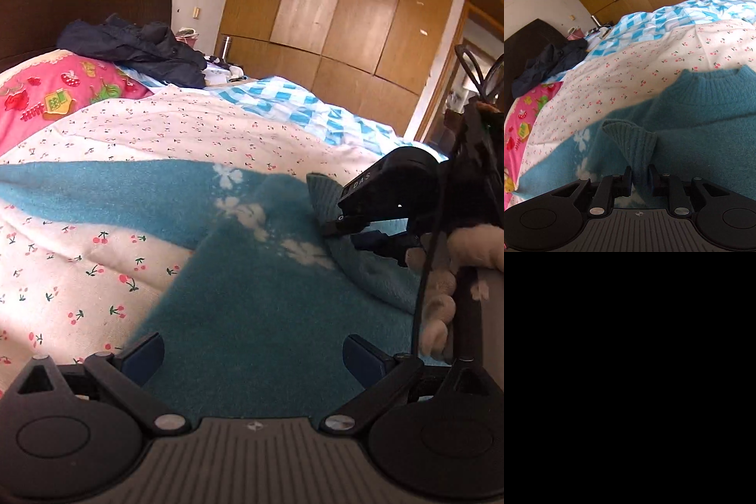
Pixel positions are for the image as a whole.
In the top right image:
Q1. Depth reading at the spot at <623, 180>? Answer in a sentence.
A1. Seen from the camera, the spot at <623, 180> lies at a depth of 3.8 inches.

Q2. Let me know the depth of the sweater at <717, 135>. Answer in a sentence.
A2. Along the camera's viewing axis, the sweater at <717, 135> is 5.4 inches out.

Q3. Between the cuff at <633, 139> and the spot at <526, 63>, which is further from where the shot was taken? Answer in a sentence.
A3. Of the pair the spot at <526, 63> and the cuff at <633, 139>, the one farther out is the spot at <526, 63>.

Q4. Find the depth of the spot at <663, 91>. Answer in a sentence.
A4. The spot at <663, 91> is at a depth of 8.1 inches.

